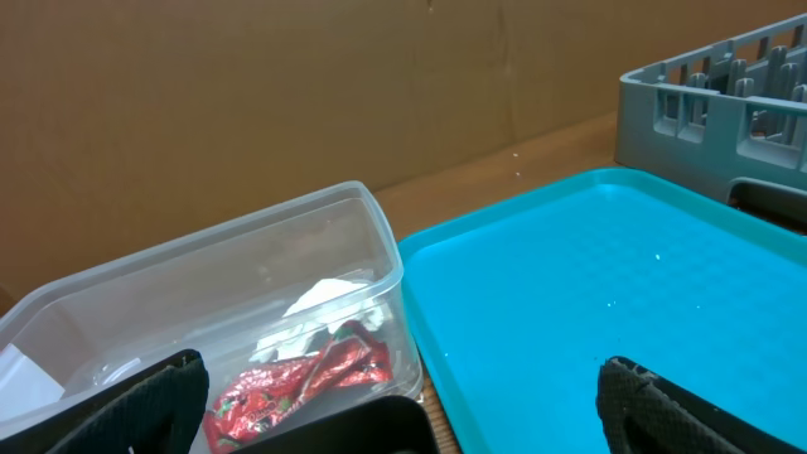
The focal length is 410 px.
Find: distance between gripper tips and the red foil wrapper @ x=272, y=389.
Around 23.3 centimetres
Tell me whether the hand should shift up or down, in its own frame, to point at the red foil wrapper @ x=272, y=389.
Down
